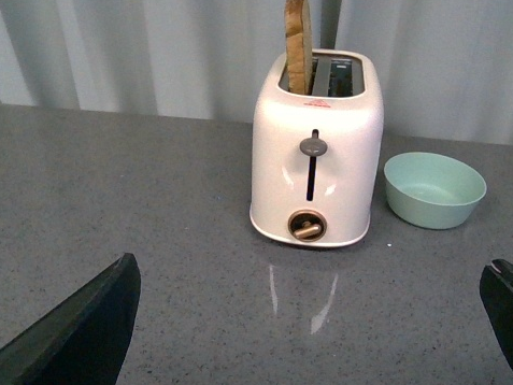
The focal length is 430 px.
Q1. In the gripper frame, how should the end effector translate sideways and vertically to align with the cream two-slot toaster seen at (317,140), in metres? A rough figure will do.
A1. Right by 0.03 m / down by 0.08 m

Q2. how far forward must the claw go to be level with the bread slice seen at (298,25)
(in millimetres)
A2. 355 mm

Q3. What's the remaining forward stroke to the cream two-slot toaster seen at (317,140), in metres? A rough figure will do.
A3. 0.26 m

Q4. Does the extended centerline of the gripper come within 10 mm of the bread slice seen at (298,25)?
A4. No

